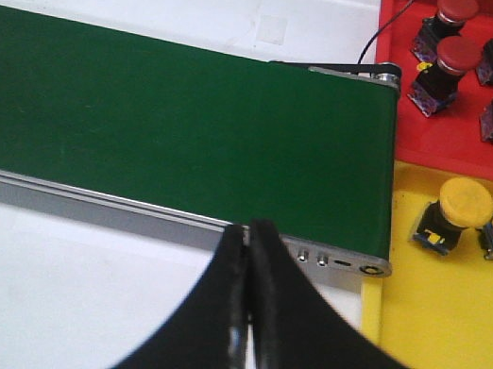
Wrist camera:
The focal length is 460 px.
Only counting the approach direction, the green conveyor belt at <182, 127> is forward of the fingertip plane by 239 millimeters.
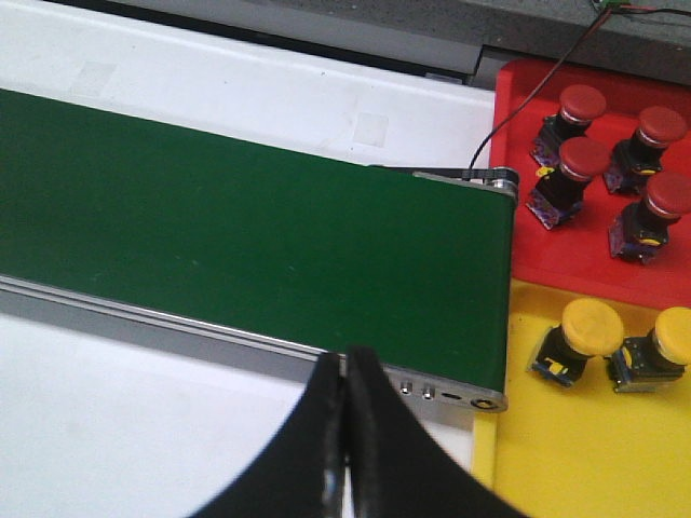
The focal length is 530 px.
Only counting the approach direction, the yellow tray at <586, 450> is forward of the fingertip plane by 195 millimeters.
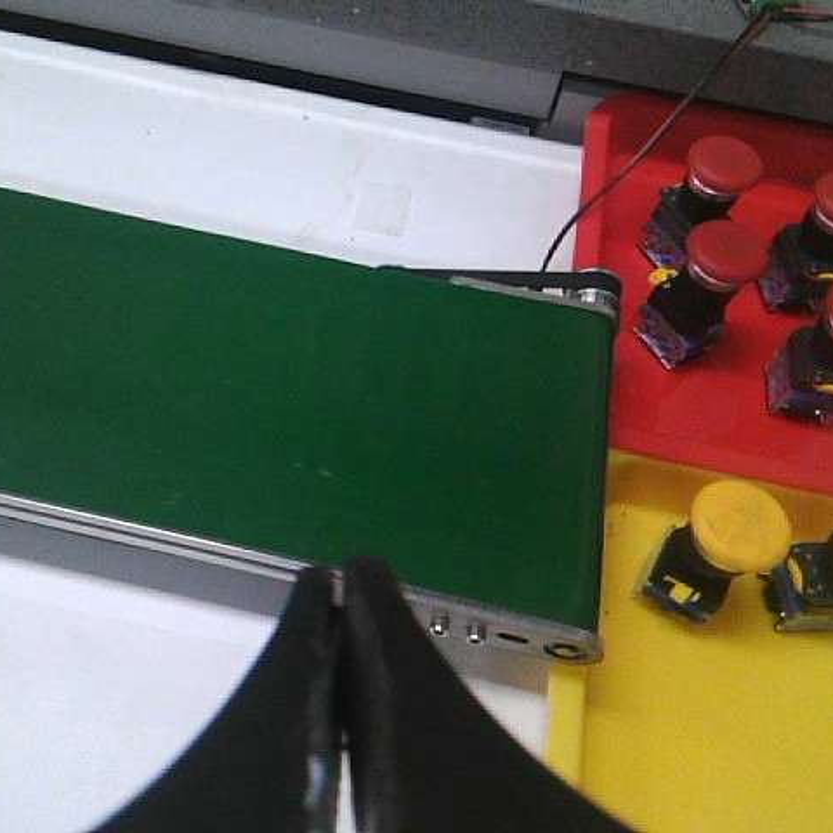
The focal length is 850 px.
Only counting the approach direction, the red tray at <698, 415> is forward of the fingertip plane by 315 millimeters.
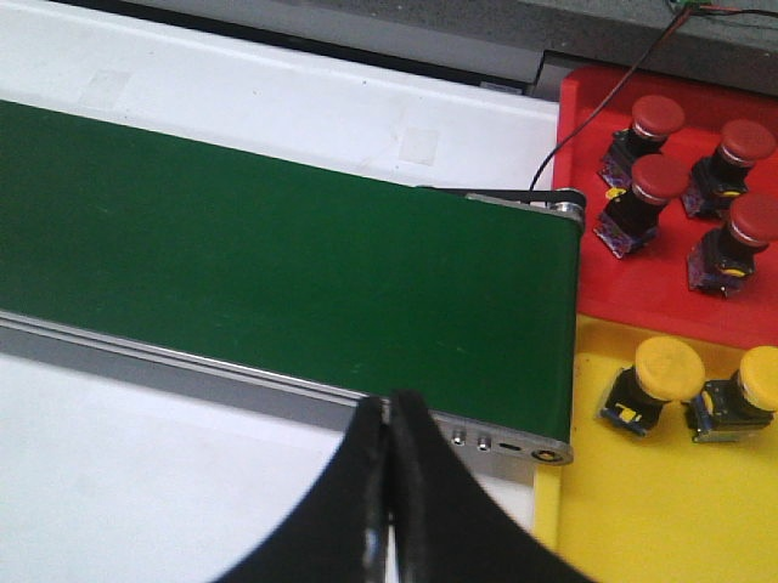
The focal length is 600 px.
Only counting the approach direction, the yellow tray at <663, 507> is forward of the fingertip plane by 195 millimeters.
